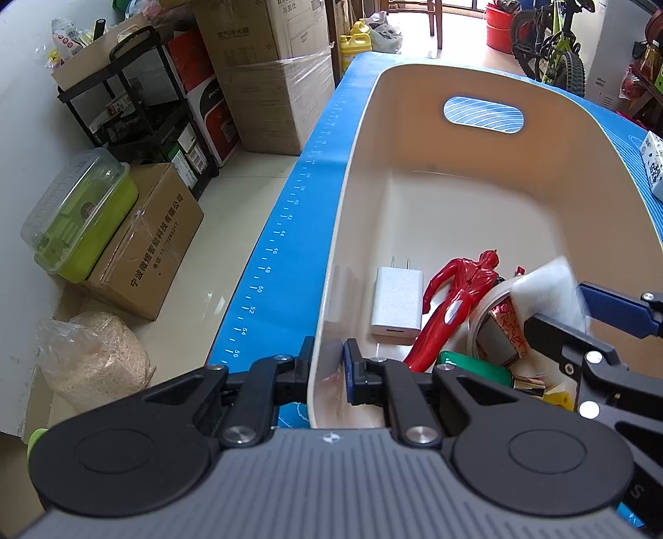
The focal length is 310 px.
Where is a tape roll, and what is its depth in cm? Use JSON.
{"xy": [495, 292], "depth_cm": 17.0}
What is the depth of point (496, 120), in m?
0.341
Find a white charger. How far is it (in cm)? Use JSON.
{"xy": [398, 301], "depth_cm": 21.2}
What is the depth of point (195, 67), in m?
0.728
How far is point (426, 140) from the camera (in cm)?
27.4
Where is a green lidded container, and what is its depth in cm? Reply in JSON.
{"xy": [79, 224], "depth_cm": 56.4}
